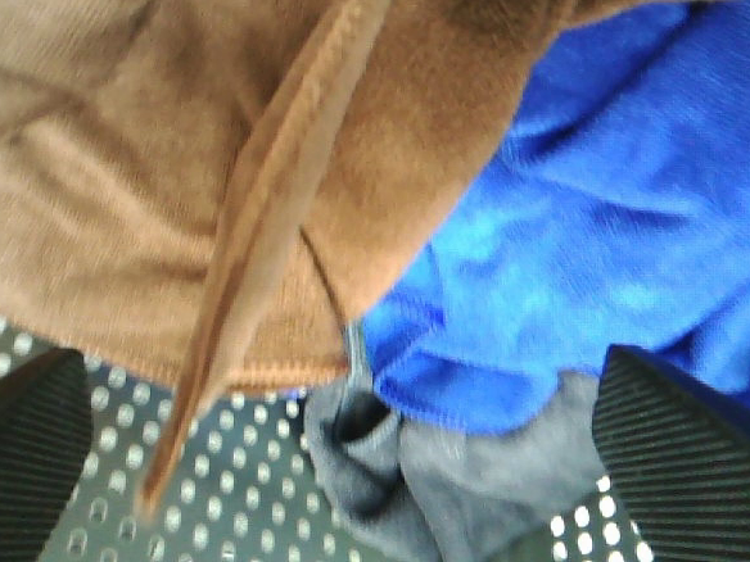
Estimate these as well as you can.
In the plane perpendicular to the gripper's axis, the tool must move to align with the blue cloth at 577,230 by 62 millimetres to the right and 13 millimetres up.
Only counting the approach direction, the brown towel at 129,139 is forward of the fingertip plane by 74 millimetres.
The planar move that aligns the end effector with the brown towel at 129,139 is 59 millimetres to the left and 32 millimetres up.
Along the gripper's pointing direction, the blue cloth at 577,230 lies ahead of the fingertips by 52 millimetres.
